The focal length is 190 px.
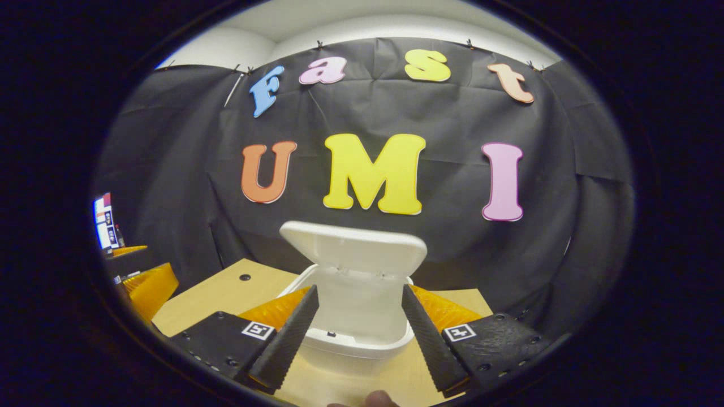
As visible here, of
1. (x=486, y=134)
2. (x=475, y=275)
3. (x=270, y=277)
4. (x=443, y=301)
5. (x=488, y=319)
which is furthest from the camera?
(x=270, y=277)

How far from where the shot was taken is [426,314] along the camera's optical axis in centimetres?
9.2

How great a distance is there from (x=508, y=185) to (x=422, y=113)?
1.347ft

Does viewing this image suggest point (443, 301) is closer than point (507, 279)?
Yes

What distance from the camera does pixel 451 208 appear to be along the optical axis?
53.7 centimetres

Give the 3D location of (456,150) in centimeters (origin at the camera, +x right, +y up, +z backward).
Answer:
(31.0, 22.5, -51.5)

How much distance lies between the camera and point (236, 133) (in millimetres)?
688

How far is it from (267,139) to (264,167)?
0.487 feet

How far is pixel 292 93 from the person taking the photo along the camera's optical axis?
613 millimetres

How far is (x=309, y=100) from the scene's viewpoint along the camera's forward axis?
0.61 m

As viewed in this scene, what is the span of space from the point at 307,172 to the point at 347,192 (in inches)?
7.05

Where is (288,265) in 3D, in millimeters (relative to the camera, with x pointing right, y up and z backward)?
(-329, -281, -711)

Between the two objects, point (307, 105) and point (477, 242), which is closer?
point (477, 242)

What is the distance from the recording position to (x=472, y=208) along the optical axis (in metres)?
0.52

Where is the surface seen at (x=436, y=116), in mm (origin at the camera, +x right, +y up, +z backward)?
(257, 370, -519)

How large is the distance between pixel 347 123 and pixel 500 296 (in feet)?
3.38

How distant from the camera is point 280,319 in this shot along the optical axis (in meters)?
0.08

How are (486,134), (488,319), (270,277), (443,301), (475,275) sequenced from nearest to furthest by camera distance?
(488,319), (443,301), (486,134), (475,275), (270,277)

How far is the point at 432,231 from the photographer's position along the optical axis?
0.56 meters

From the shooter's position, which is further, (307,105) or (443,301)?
(307,105)

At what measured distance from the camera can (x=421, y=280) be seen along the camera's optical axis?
61.6cm

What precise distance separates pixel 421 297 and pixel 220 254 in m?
1.17

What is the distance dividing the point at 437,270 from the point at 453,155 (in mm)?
463
